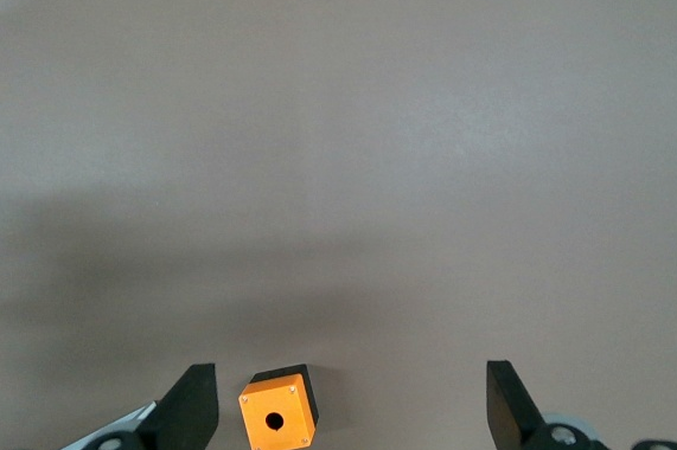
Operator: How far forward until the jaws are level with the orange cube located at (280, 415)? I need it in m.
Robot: 0.351
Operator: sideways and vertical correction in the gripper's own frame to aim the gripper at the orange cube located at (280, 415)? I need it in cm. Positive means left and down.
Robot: +10.6, +23.4
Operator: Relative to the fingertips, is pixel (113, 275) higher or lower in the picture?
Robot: higher
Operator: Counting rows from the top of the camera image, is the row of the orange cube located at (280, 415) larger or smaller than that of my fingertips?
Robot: larger
